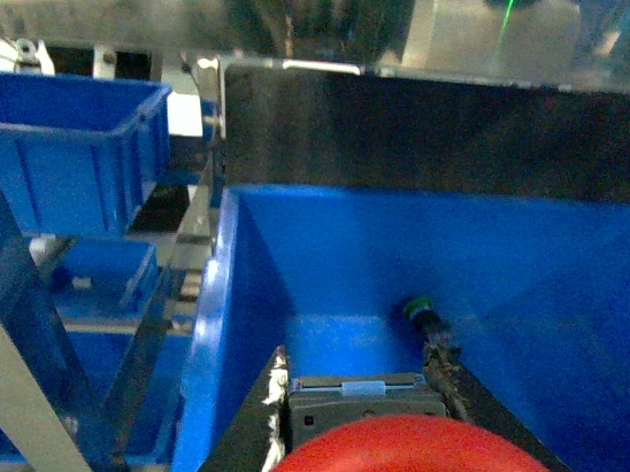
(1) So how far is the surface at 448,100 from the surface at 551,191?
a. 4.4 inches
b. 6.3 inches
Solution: b
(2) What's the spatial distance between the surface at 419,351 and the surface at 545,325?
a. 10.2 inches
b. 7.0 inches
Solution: b
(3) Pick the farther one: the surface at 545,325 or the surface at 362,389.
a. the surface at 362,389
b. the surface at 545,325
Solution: b
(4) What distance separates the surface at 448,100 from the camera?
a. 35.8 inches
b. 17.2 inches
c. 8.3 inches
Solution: b
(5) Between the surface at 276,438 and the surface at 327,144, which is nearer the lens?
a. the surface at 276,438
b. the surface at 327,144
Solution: a
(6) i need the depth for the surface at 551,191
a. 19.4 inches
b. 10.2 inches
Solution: a
